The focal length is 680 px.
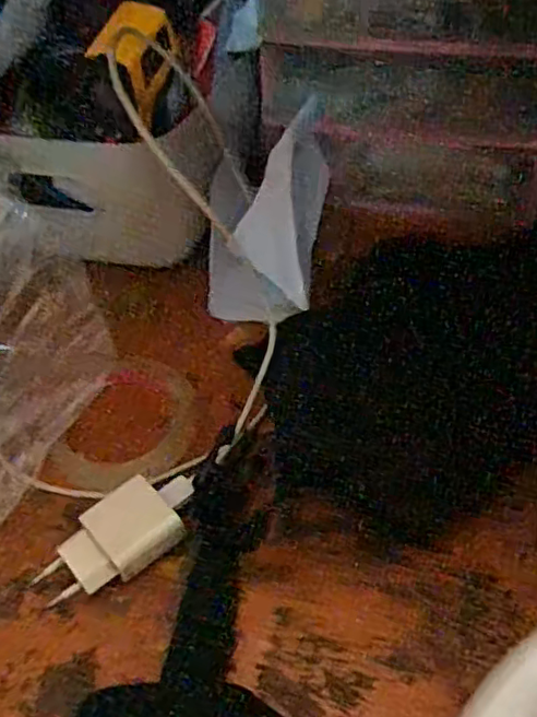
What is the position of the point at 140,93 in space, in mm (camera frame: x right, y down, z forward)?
(-80, -164, 424)

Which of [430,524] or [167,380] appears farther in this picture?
[167,380]

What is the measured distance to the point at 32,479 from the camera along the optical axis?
15.21 inches

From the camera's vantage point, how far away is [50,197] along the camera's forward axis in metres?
0.48

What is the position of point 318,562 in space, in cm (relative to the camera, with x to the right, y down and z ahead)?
(2.6, 10.8, 35.7)

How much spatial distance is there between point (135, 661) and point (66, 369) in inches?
6.84

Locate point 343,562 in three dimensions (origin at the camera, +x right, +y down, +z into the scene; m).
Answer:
(0.040, 0.110, 0.361)

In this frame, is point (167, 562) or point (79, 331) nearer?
point (167, 562)

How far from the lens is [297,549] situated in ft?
1.18

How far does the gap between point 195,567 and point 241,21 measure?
364 millimetres

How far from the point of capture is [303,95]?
1.555 feet

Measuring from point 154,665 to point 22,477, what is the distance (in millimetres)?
135

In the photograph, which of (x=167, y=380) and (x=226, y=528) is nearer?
(x=226, y=528)

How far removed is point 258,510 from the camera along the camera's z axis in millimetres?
365

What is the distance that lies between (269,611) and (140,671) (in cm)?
6.8

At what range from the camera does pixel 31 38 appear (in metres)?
0.45

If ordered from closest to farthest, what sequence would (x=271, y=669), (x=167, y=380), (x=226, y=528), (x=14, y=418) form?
1. (x=271, y=669)
2. (x=226, y=528)
3. (x=14, y=418)
4. (x=167, y=380)

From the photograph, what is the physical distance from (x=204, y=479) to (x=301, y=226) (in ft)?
0.67

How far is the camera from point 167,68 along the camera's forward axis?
0.44 metres

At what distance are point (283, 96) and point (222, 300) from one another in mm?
148

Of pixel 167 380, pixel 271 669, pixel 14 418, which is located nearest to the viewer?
pixel 271 669

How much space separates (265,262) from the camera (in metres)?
0.49

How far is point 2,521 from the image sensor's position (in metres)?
0.38
